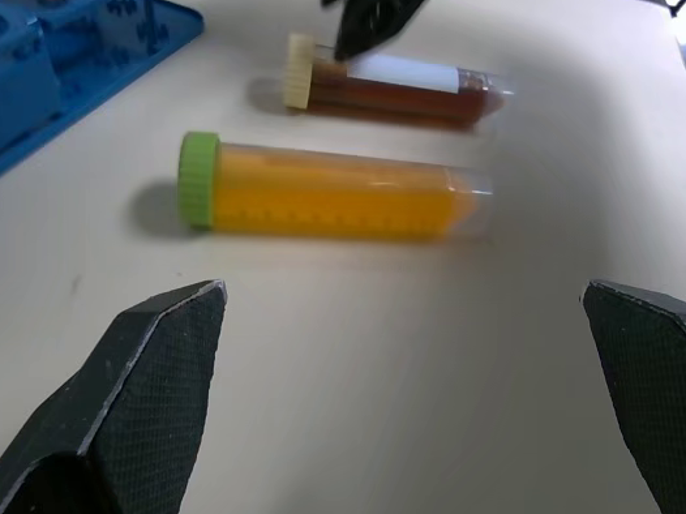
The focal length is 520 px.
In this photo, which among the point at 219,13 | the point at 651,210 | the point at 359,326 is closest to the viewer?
the point at 359,326

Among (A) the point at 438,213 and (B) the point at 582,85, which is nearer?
(A) the point at 438,213

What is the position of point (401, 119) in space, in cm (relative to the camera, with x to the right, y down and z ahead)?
(3.1, -7.2, 27.0)

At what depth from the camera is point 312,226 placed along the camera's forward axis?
7.85 inches

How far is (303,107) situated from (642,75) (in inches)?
10.36

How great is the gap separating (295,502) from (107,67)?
0.220 metres

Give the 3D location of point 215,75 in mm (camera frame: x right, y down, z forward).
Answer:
(-68, -97, 275)

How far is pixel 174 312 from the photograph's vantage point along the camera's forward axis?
7.8 cm

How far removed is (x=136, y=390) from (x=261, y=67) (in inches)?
10.01

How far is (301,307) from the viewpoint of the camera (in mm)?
179

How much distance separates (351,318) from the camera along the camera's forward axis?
179 mm

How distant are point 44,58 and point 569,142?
255 millimetres

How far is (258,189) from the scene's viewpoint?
186 millimetres

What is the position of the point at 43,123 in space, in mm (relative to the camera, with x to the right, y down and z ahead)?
(-126, -56, 218)

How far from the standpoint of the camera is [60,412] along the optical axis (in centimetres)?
6.0

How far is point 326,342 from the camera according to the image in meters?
0.170

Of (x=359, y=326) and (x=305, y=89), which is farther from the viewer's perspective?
(x=305, y=89)

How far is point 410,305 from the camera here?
0.186 meters

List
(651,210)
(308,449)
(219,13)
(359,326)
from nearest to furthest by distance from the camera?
(308,449) < (359,326) < (651,210) < (219,13)

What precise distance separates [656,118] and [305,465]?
1.017 feet

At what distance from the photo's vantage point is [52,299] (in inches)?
6.63

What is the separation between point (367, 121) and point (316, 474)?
0.180 meters

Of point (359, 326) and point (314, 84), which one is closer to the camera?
point (359, 326)
